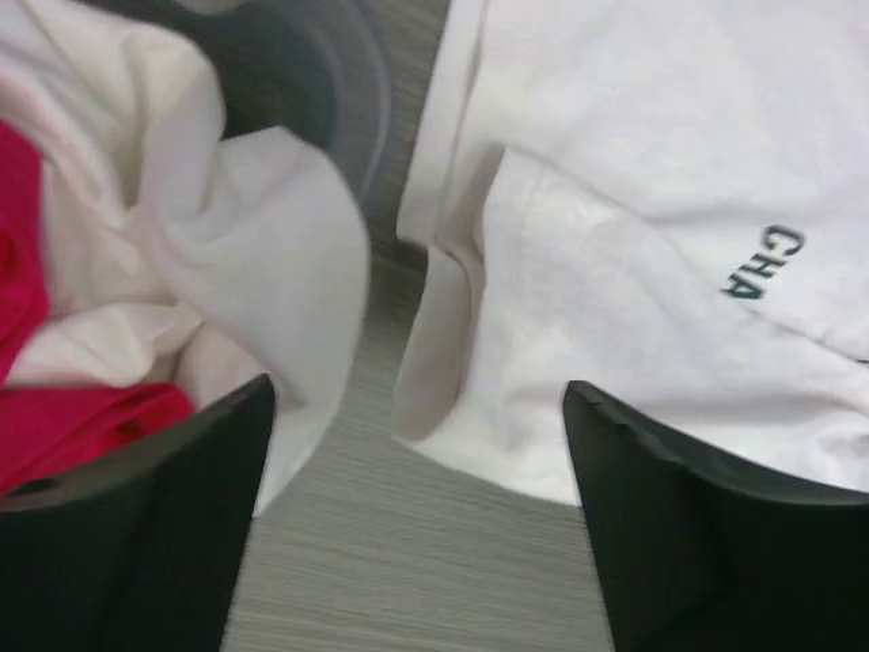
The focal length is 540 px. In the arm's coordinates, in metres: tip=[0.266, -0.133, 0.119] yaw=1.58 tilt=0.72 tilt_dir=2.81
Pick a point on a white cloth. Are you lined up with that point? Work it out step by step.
White cloth: pixel (177, 227)
Going straight down, the gripper lands at: (359, 319)
Gap right in the image ≈ -0.064 m
Gap up in the image ≈ 0.046 m
Image right, in the arm's axes = (cos(yaw), sin(yaw)) = (cos(1.58), sin(1.58)) = (-0.009, 1.000)
Image up, in the arm's axes = (-sin(yaw), cos(yaw)) = (-1.000, -0.009)
Move = gap right × image right + gap up × image up = -0.064 × (-0.009, 1.000) + 0.046 × (-1.000, -0.009) = (-0.045, -0.064) m
Goal = tip + move = (0.266, -0.133) + (-0.045, -0.064) = (0.221, -0.197) m
Length of the move = √((-0.045)² + (-0.064)²) = 0.078 m
Lined up (within 0.02 m)? 0.078 ≥ 0.02, so no
